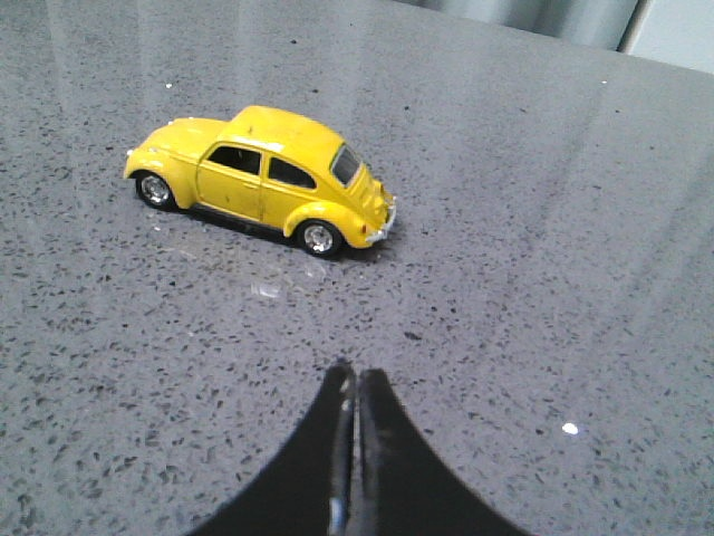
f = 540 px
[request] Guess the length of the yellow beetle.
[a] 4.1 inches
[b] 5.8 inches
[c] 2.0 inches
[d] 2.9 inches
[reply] [a] 4.1 inches
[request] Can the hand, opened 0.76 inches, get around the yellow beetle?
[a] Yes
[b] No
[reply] [b] No
